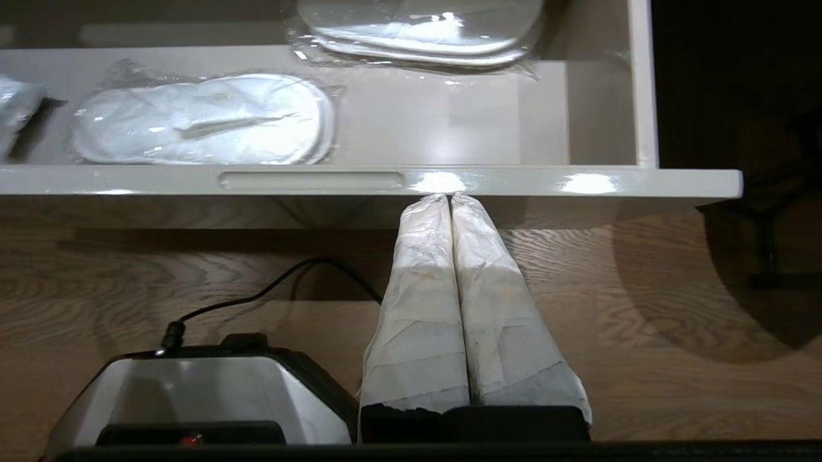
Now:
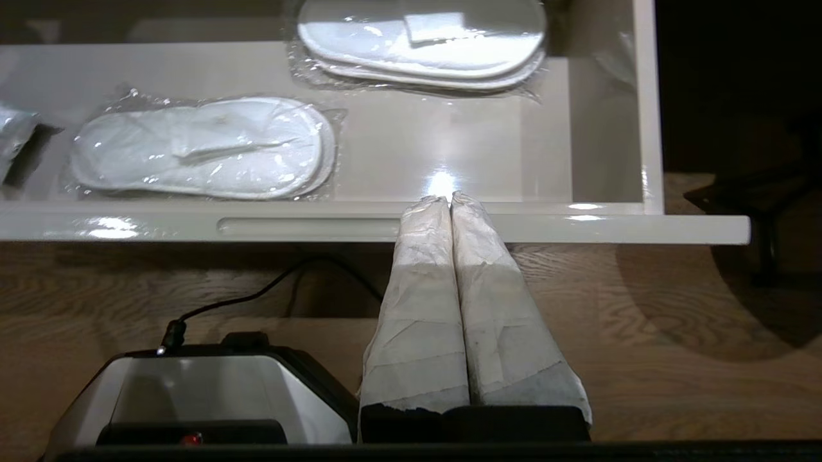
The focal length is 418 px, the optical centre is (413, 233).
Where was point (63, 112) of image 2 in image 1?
[66, 89]
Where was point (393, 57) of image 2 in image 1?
[391, 33]
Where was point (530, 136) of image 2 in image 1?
[527, 115]
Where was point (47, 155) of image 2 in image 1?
[48, 131]
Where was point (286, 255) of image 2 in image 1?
[283, 253]
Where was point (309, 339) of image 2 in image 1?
[305, 339]
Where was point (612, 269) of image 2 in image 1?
[611, 271]
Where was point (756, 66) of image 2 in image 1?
[746, 72]
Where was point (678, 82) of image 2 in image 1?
[671, 87]
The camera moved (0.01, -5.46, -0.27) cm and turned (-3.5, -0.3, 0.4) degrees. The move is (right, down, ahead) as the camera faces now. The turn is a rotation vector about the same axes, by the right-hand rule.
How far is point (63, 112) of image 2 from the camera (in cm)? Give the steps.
Same point in image 1: (66, 89)
Lens distortion: small
With the camera's turn undone = (66, 89) rotated by (3.5, 0.3, -0.4) degrees = (61, 63)
Shift in y = 63 - 112 = -49 px
Pixels from centre = 63 - 233 = -170 px
Depth = (focal length * move down - pixels from centre * move ahead) / shift = (418 * (-5.46) - (-170) * (-0.27)) / (-49) = (-2282.28 - 45.9) / (-49) = -2328.18 / (-49) = 47.5 cm
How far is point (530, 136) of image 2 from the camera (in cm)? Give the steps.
Same point in image 1: (527, 115)
Lens distortion: small
With the camera's turn undone = (527, 115) rotated by (3.5, 0.3, -0.4) degrees = (531, 86)
Shift in y = 86 - 136 = -50 px
Pixels from centre = 86 - 233 = -147 px
Depth = (focal length * move down - pixels from centre * move ahead) / shift = (418 * (-5.46) - (-147) * (-0.27)) / (-50) = (-2282.28 - 39.69) / (-50) = -2321.97 / (-50) = 46.4 cm
